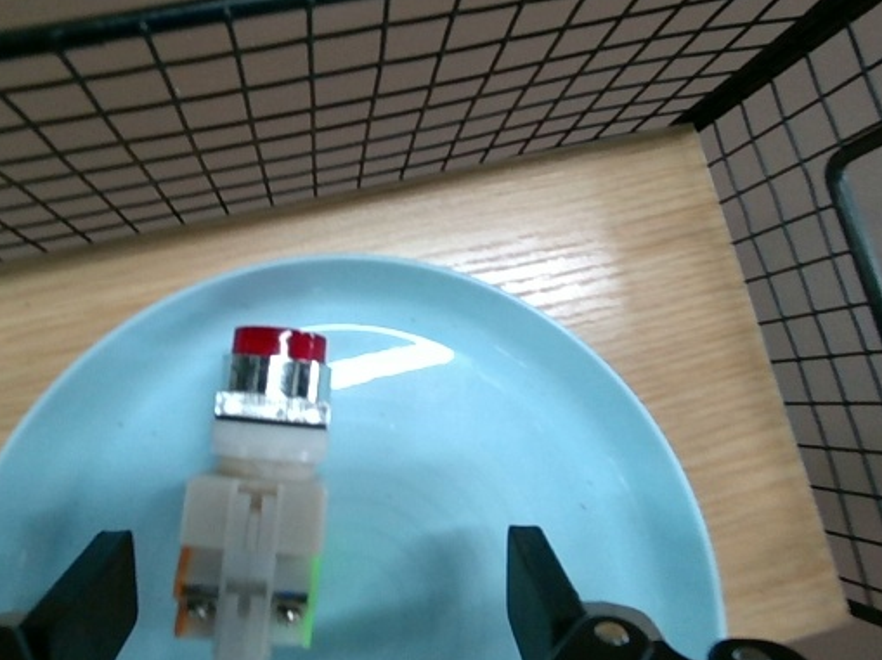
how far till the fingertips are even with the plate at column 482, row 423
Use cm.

2.5 cm

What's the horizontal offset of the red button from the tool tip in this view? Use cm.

1.4 cm left

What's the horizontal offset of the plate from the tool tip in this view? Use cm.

4.3 cm right

